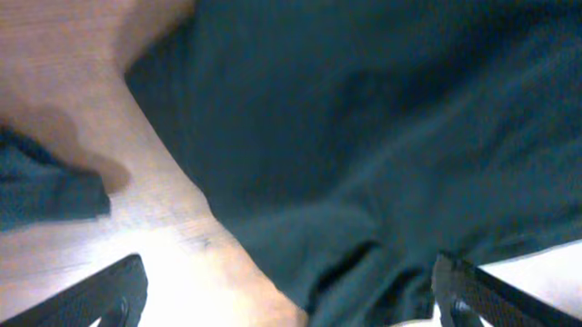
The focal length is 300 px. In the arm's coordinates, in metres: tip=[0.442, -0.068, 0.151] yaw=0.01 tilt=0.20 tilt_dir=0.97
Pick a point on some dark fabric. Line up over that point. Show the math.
Dark fabric: pixel (51, 192)
Where the gripper would land: (269, 150)
Gap right in the picture: about -0.158 m
Gap up in the picture: about -0.021 m
Picture right, in the arm's axes = (cos(yaw), sin(yaw)) = (cos(0.01), sin(0.01)) = (1.000, 0.010)
Picture up, in the arm's axes = (-sin(yaw), cos(yaw)) = (-0.010, 1.000)
Move = gap right * picture right + gap up * picture up = -0.158 * (1.000, 0.010) + (-0.021) * (-0.010, 1.000) = (-0.158, -0.023) m
Goal = tip + move = (0.442, -0.068) + (-0.158, -0.023) = (0.284, -0.091) m
Distance to move = sqrt((-0.158)^2 + (-0.023)^2) = 0.160 m
Lined up before the move (within 0.02 m)? 0.160 >= 0.02, so no
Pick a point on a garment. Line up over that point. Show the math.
Garment: pixel (366, 122)
Where the gripper would land: (269, 150)
Gap right in the picture: about 0.079 m
Gap up in the picture: about 0.023 m
Picture right, in the arm's axes = (cos(yaw), sin(yaw)) = (cos(0.01), sin(0.01)) = (1.000, 0.010)
Picture up, in the arm's axes = (-sin(yaw), cos(yaw)) = (-0.010, 1.000)
Move = gap right * picture right + gap up * picture up = 0.079 * (1.000, 0.010) + 0.023 * (-0.010, 1.000) = (0.079, 0.024) m
Goal = tip + move = (0.442, -0.068) + (0.079, 0.024) = (0.521, -0.044) m
Distance to move = sqrt(0.079^2 + 0.024^2) = 0.083 m
Lined up before the move (within 0.02 m)? 0.083 >= 0.02, so no
